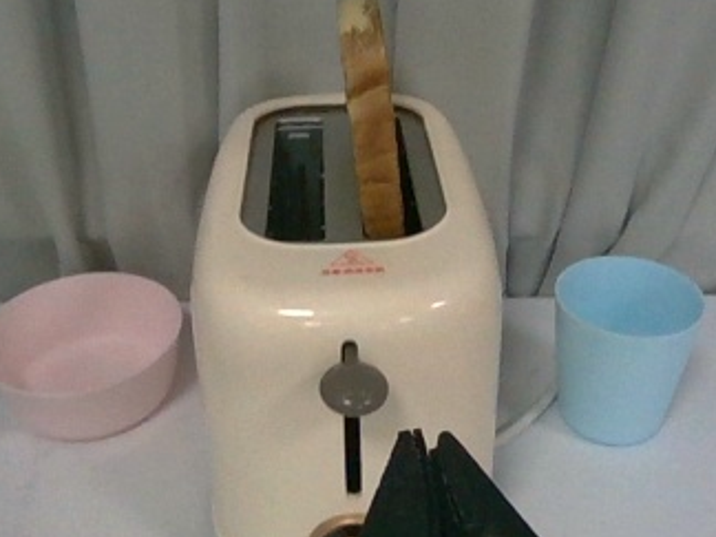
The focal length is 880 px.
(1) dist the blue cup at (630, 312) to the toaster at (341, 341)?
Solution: 9.1 inches
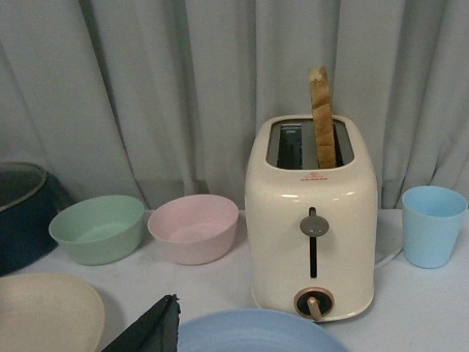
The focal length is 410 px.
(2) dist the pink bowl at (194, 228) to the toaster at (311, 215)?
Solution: 11.1 inches
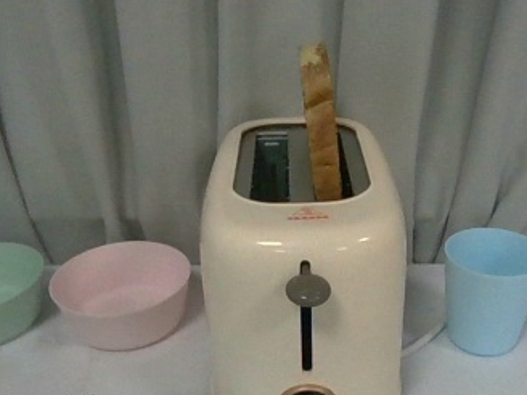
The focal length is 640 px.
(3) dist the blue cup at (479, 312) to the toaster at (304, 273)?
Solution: 7.6 inches
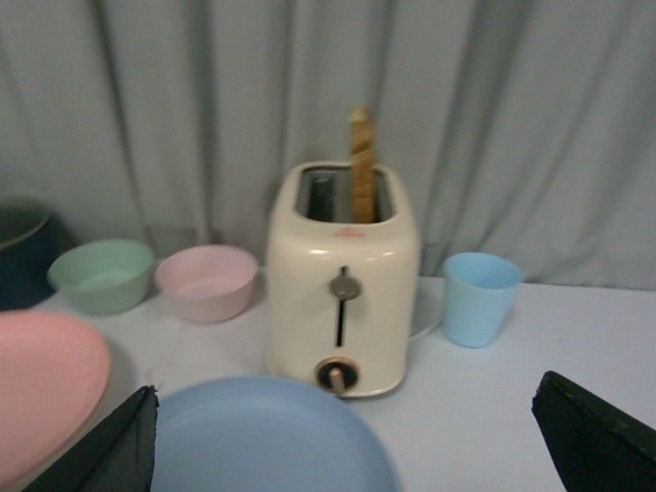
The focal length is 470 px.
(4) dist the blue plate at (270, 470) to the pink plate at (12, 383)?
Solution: 10.3 inches
